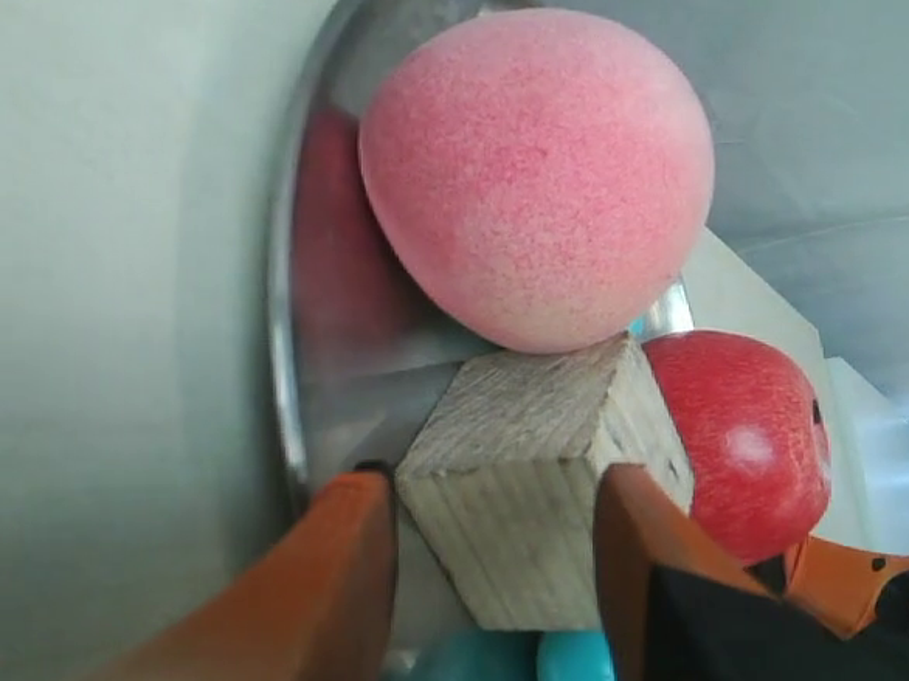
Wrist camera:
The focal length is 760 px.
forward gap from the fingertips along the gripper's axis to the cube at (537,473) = 3 centimetres
